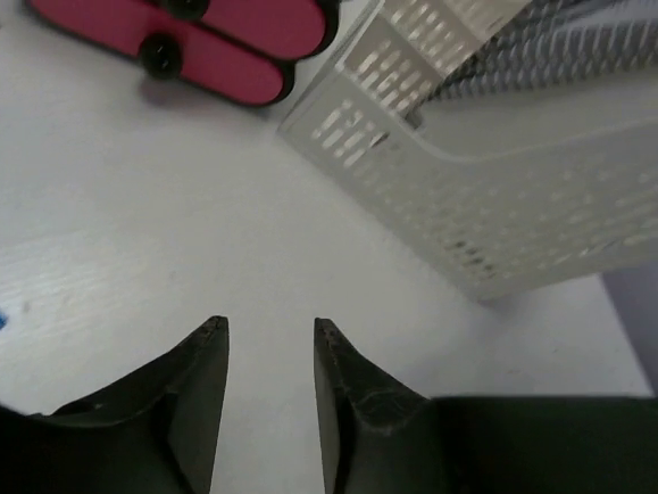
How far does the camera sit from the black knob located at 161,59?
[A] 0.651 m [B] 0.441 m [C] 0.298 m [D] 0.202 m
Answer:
C
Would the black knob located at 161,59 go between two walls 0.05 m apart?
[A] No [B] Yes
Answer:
B
